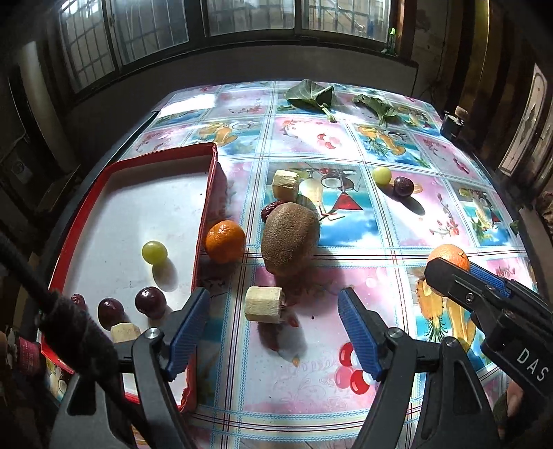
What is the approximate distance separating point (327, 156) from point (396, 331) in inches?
9.79

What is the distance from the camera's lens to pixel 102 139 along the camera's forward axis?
1132 millimetres

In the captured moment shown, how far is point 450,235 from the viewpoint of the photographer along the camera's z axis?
0.19 metres

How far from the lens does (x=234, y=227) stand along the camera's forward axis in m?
0.17

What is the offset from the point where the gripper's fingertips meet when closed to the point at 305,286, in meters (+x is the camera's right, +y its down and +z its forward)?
(0.025, 0.009, 0.040)

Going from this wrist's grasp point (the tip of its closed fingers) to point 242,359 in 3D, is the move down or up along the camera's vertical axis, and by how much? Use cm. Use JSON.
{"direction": "down", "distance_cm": 5.9}

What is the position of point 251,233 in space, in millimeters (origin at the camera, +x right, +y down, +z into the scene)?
(-22, 0, 205)

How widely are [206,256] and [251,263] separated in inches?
1.69

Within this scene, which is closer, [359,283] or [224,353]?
[224,353]

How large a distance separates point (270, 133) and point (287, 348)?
0.30 m

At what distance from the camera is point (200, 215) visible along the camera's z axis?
21.6cm

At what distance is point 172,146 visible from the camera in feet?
1.03

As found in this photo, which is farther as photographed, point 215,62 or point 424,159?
point 215,62

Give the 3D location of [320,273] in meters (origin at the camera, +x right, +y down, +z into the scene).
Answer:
(0.039, 0.033, 0.177)

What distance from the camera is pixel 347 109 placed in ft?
1.25

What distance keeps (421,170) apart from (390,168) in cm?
6.3

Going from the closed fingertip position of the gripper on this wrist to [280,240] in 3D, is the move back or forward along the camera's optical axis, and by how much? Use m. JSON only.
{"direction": "forward", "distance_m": 0.026}

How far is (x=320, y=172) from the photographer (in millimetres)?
251

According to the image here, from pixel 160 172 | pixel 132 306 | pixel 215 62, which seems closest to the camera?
pixel 132 306

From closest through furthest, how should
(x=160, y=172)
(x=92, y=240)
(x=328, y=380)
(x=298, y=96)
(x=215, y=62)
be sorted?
(x=328, y=380)
(x=92, y=240)
(x=160, y=172)
(x=298, y=96)
(x=215, y=62)

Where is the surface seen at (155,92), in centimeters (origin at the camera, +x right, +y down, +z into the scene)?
(-75.4, -89.1, 96.8)

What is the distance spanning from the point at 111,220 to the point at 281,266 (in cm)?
23.1

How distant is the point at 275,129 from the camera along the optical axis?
32.0cm

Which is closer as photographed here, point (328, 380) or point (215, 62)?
point (328, 380)

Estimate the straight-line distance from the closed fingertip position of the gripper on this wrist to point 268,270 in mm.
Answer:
33

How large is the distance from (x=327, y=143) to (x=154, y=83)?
51.55 inches

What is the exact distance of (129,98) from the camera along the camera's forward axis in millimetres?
956
